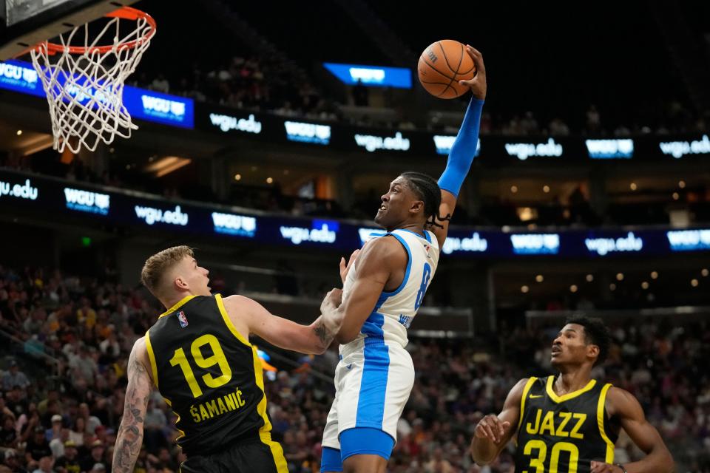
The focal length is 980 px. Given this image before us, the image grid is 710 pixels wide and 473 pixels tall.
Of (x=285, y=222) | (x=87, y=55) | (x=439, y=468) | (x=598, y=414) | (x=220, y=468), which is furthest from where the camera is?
(x=285, y=222)

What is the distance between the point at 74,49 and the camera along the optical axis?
328 inches

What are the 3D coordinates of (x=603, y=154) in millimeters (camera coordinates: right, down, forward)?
(7045, -2320, 27719)

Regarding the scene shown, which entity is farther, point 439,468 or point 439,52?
point 439,468

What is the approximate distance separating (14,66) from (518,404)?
15.2m

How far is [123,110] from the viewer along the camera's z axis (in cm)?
844

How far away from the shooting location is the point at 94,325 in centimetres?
1470

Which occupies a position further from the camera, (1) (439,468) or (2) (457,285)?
(2) (457,285)

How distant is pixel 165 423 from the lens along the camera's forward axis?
12.2m

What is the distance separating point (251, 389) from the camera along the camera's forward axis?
443cm

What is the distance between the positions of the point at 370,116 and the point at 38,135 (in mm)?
10217

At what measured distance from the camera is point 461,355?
2209 centimetres

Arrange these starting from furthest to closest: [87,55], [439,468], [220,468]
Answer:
1. [439,468]
2. [87,55]
3. [220,468]

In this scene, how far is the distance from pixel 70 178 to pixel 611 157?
1524 centimetres

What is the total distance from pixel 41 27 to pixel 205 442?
328 centimetres

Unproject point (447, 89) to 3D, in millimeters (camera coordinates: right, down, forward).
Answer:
(532, -842, 5598)

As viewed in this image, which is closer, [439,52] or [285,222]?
[439,52]

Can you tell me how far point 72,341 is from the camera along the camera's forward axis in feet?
44.3

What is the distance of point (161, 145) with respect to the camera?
24.6 meters

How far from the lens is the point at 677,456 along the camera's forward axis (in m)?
16.6

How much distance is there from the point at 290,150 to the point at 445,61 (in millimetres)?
20785

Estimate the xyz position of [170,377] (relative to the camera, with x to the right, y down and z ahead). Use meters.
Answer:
(-0.84, 0.64, 4.42)

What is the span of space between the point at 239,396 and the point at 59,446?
22.4 feet
